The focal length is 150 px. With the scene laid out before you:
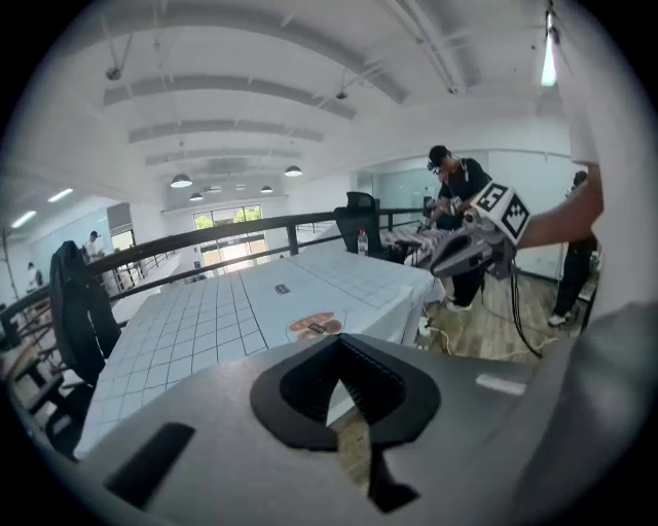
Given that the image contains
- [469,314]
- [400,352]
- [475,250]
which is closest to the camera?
[400,352]

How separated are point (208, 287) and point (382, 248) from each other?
1391mm

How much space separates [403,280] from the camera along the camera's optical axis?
579mm

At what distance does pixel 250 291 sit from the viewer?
1.895 ft

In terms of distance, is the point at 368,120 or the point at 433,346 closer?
the point at 433,346

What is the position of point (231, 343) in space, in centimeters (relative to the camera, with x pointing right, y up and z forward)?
(-25.0, -20.4, 31.8)

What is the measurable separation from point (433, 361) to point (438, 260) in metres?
0.24

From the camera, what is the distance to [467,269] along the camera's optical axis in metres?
0.21

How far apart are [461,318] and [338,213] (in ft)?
5.10

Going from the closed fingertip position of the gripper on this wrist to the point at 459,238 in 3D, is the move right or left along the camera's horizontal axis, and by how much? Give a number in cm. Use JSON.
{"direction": "right", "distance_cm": 22.9}

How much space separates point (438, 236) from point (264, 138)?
4801mm

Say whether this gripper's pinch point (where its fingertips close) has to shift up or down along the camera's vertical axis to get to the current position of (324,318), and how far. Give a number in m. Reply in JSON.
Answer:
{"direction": "down", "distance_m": 0.105}

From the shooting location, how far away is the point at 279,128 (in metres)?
3.22

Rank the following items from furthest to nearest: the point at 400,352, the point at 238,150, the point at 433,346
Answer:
the point at 238,150, the point at 433,346, the point at 400,352

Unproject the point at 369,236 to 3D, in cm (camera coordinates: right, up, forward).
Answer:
(32.3, 21.7, 134.3)

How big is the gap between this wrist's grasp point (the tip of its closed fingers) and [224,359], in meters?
0.34

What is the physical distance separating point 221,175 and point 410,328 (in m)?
6.62

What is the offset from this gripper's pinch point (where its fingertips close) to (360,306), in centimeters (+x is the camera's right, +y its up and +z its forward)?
(7.4, -8.3, 34.3)

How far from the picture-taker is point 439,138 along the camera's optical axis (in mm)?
2215

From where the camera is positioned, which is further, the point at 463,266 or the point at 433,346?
the point at 433,346

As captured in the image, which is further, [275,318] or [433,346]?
[433,346]

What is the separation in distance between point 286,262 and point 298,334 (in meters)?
0.62

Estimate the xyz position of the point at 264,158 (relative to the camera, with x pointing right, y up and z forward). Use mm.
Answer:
(-2287, 3446, 4403)

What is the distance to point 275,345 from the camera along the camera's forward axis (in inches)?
12.60

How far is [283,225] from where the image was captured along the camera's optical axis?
100.3 centimetres

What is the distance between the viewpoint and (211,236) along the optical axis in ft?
2.44

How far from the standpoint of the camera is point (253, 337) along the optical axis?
1.127 feet
